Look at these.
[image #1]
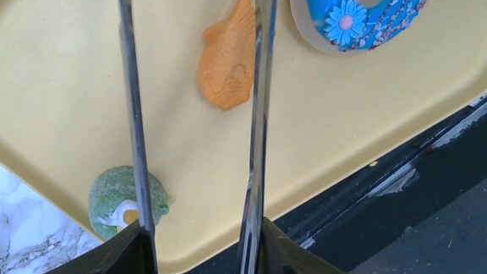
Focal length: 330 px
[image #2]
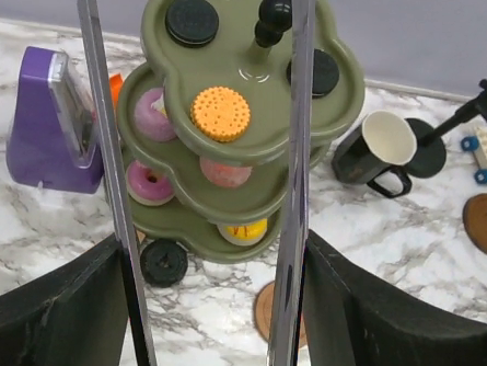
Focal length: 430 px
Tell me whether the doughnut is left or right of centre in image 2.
left
